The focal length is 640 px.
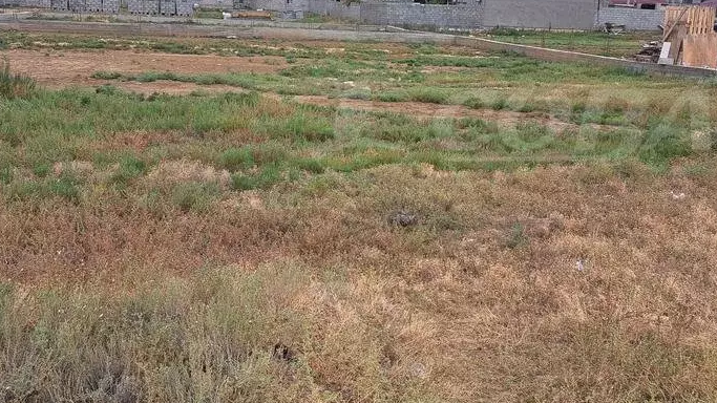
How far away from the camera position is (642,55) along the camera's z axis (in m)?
18.4

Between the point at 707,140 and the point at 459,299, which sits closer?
the point at 459,299

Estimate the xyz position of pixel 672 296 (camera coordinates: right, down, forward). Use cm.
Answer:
(206, 62, 421)

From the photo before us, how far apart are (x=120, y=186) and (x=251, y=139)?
7.41ft

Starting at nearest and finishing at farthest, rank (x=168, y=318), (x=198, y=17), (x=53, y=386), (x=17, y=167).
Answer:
(x=53, y=386) → (x=168, y=318) → (x=17, y=167) → (x=198, y=17)

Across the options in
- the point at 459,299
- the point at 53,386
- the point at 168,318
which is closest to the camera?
the point at 53,386

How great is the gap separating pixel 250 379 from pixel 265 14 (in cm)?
4986

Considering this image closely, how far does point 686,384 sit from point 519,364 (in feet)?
2.64

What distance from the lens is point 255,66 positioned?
17.2 m

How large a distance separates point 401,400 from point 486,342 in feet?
2.75

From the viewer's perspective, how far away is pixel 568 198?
20.9 feet

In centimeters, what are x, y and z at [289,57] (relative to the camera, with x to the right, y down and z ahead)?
(-213, -444, 1967)

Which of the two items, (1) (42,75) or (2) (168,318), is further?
(1) (42,75)

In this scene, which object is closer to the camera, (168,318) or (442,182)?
(168,318)

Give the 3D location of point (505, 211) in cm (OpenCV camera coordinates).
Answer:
(137, 9, 599)

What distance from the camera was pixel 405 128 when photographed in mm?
9004

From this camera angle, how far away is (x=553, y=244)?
203 inches

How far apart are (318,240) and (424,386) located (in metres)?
2.10

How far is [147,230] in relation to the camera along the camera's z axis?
5005 millimetres

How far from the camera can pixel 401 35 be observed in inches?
1193

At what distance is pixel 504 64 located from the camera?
19.3 meters

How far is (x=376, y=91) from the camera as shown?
41.5 ft

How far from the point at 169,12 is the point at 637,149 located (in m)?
37.7
